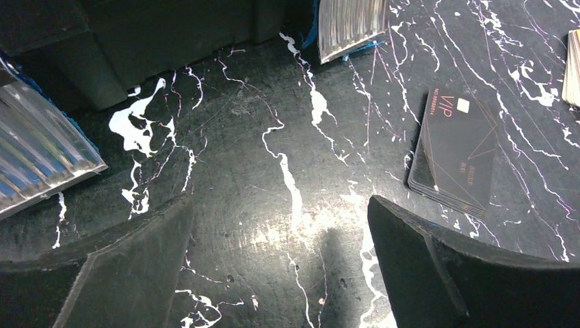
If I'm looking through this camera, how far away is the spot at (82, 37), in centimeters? Roughly 13.8 cm
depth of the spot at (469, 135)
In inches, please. Roughly 8.3 in
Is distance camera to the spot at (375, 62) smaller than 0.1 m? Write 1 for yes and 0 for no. 0
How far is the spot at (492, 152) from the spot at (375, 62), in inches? Roughly 4.3 in
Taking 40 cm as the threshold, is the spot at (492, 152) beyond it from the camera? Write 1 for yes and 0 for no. 0
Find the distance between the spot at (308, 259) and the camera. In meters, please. Roughly 0.173 m
